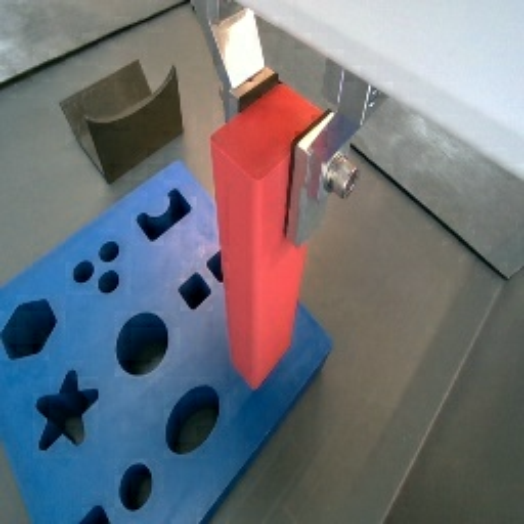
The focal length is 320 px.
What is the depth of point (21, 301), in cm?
27.6
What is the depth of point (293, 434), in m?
0.290
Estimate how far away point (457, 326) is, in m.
0.346
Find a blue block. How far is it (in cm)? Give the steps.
Position in the image: (115, 338)
Edge pixels: (39, 262), (229, 485)
Size in the image = sqrt((229 - 39)^2 + (485 - 262)^2) = 293 px
Physical size ≈ 22.5 cm
Depth = focal length * physical size / size in the image = 320 * 22.5 / 293 = 24.6 cm
